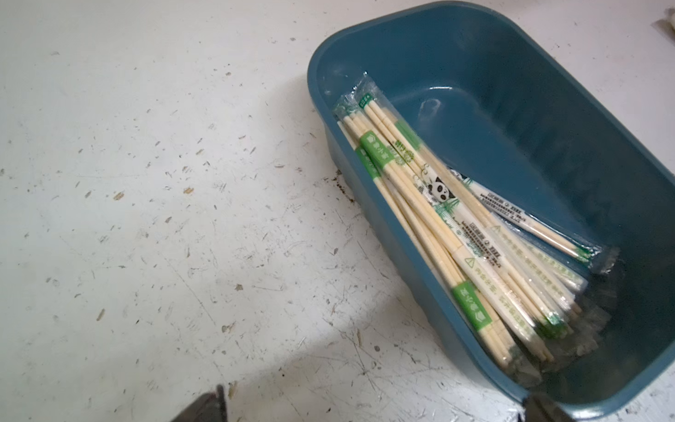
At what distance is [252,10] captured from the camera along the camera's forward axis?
0.34 metres

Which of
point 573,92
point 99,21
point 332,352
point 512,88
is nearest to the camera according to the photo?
point 332,352

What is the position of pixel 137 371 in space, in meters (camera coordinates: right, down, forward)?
(-0.111, 0.085, 0.183)

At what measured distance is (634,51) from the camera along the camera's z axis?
31.8 cm

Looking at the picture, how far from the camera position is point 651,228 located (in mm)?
175

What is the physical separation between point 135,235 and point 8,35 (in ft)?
0.77

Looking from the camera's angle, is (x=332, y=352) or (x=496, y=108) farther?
(x=496, y=108)

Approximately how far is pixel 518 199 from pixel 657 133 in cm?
17.1

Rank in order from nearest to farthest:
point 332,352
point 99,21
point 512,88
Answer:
point 332,352
point 512,88
point 99,21

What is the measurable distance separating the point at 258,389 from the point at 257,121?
0.19 m

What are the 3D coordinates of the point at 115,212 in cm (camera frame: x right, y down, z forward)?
(-14.9, 0.2, 23.1)

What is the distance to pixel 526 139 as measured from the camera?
0.801 feet

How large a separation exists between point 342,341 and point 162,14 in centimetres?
33.6

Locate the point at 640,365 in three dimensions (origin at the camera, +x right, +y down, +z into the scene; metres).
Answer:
(0.137, 0.066, 0.120)

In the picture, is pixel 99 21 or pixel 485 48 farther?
pixel 99 21

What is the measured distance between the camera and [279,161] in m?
0.25

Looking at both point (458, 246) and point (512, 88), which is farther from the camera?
point (512, 88)

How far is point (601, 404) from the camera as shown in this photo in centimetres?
11.0

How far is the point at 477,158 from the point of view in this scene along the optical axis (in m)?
0.25

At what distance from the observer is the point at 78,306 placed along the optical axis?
20.1cm

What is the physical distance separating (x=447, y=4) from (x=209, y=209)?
0.779 feet

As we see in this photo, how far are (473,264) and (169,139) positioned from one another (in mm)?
241

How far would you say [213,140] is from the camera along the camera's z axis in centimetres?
25.9
